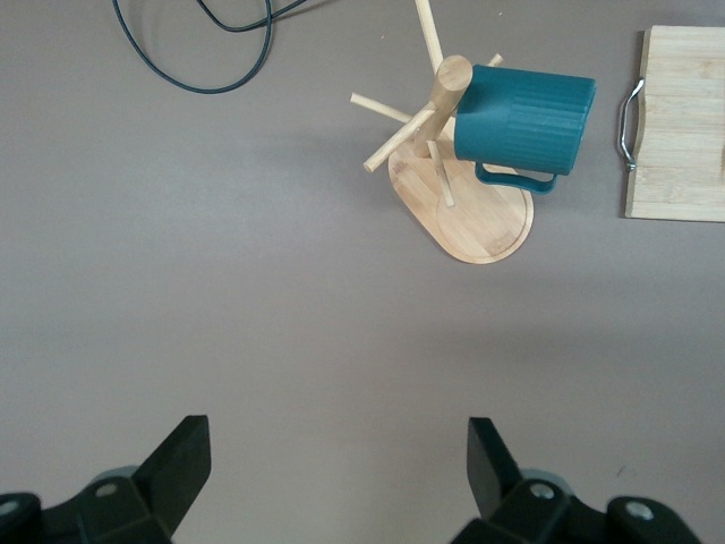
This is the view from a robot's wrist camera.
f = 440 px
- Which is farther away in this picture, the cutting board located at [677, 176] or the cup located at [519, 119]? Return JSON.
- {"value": "cutting board"}
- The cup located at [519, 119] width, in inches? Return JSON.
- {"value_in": 3.8}
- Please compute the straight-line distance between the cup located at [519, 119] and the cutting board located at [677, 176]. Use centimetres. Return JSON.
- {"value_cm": 36.1}
